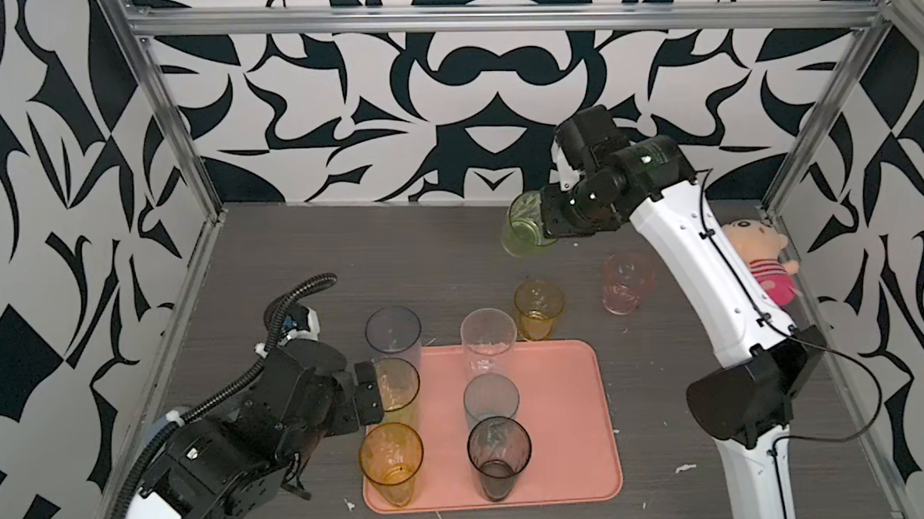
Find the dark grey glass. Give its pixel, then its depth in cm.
(498, 449), 85.3 cm
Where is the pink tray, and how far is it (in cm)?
(564, 395), 100.2 cm
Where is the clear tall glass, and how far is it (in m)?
(488, 335), 0.920 m
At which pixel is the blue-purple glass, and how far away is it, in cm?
(392, 330), 88.0 cm
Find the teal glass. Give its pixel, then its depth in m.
(488, 393), 0.847 m
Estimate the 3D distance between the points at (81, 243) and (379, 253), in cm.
54.9
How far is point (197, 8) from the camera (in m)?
0.96
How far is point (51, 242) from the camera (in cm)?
80.4
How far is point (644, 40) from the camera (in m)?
1.01
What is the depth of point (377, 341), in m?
0.89
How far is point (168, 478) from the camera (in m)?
0.46
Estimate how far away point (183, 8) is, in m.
0.95
